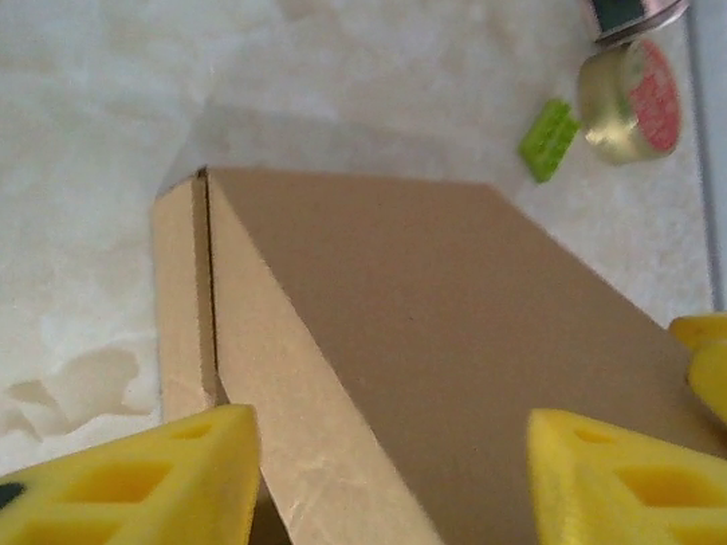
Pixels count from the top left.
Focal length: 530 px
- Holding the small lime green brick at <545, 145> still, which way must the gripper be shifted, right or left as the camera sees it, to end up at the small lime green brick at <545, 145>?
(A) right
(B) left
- A
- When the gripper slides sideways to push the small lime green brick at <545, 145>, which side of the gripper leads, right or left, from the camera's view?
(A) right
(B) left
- A
